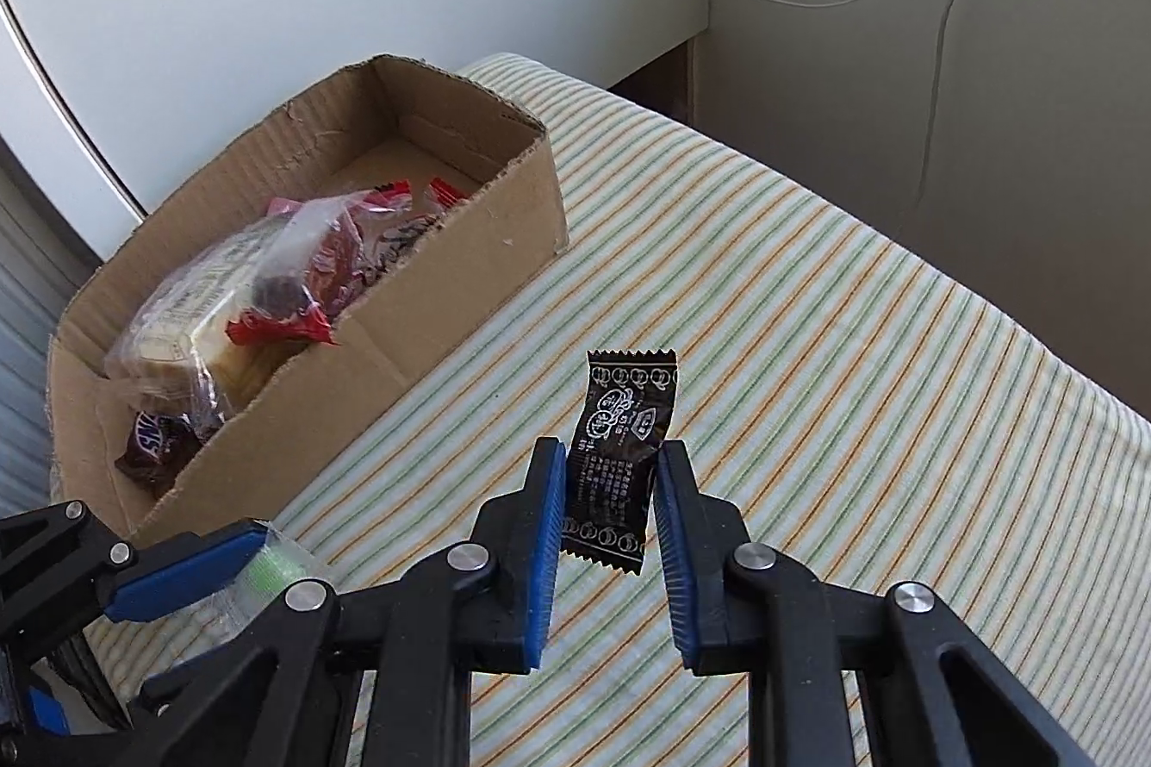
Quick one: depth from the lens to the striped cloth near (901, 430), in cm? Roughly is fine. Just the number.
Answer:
18
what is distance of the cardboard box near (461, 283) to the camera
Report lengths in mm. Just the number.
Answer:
196
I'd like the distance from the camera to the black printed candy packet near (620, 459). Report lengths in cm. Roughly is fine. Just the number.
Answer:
11
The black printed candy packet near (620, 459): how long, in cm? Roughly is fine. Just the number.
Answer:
5
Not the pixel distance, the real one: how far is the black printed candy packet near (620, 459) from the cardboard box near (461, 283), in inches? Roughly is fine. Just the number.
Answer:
4
